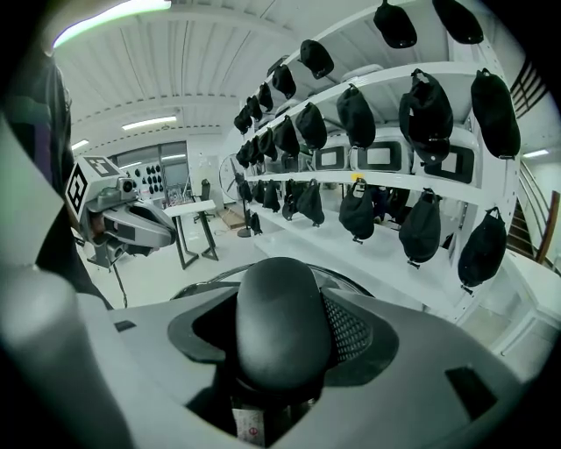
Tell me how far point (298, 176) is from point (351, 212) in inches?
17.13

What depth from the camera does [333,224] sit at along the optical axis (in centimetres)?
98.0

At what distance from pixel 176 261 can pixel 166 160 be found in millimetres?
3437

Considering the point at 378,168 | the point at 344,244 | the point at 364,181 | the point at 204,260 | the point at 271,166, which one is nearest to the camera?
the point at 364,181

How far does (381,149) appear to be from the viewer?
1.655 feet

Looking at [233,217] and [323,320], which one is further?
[233,217]

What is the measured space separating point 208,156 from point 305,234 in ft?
13.713

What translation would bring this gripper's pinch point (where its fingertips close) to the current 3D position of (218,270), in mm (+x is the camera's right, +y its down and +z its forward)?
(-732, 524, 1406)

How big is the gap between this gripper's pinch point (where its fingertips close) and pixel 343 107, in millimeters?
595

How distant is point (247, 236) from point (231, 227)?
0.651 meters

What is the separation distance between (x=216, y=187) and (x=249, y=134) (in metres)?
3.046

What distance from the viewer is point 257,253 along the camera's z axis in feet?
6.044

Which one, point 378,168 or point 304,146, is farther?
point 304,146

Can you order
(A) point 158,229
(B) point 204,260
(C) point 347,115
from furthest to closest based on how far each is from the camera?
(B) point 204,260
(C) point 347,115
(A) point 158,229

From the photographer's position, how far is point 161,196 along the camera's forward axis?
10.713 ft

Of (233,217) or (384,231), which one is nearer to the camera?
(384,231)

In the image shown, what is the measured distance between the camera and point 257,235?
2.007m

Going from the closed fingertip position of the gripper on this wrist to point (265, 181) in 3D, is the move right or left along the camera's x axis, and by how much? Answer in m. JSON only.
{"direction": "left", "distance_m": 0.116}

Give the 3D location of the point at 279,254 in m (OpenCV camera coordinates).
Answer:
(0.010, 0.353, 1.497)

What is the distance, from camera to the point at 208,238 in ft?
5.501

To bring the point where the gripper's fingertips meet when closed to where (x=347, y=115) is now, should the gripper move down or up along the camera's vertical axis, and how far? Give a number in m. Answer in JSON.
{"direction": "up", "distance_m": 0.448}

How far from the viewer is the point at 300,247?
1.593m

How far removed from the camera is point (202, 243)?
2.187 m

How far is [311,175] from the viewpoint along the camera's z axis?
0.708m

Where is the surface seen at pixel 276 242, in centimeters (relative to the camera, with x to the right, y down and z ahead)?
(-2.3, 24.7, 175.9)

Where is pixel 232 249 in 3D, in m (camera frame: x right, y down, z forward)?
(-0.707, 0.395, 1.974)

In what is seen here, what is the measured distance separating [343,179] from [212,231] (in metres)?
2.820
